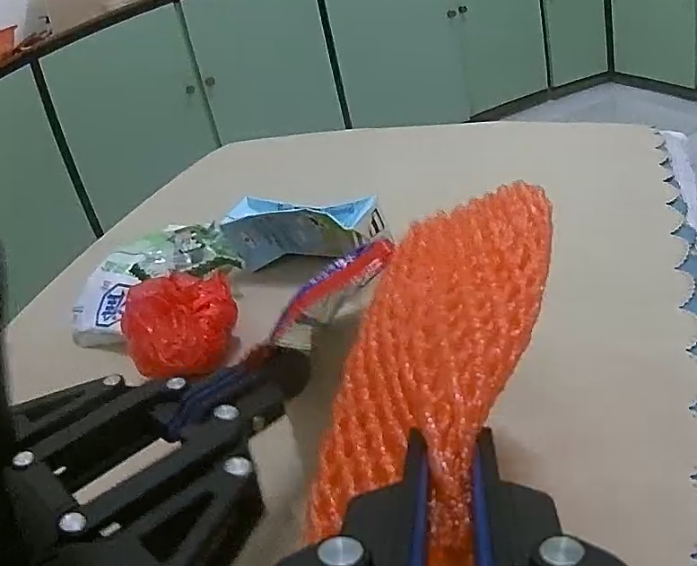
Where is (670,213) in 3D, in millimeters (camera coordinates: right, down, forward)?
(215, -50, 325)

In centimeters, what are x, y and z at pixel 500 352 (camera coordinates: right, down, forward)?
(3.6, 1.7, 12.6)

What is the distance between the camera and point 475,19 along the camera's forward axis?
5.932 feet

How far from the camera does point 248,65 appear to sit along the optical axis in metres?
1.564

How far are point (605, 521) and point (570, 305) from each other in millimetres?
135

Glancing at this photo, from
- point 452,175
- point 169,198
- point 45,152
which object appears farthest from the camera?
point 45,152

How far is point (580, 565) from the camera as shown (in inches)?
2.56

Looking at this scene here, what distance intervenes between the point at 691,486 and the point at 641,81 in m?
2.450

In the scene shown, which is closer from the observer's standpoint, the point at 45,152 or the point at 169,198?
the point at 169,198

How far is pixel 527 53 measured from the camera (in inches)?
77.65

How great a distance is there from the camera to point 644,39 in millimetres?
1966

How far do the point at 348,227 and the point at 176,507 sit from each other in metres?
0.225

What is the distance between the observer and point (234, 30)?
58.91 inches

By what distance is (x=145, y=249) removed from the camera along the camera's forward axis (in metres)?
0.414

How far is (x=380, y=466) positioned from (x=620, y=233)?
277mm

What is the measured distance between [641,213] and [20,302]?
170.3 cm

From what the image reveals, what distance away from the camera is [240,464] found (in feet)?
0.481

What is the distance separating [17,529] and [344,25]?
1.770m

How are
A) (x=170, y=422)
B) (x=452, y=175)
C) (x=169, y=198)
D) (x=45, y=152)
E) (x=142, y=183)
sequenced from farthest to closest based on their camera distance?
(x=142, y=183), (x=45, y=152), (x=169, y=198), (x=452, y=175), (x=170, y=422)

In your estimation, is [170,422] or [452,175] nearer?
[170,422]

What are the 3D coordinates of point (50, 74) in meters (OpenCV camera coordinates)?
(-0.857, -0.578, 1.300)

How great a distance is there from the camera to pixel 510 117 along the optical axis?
2057 mm
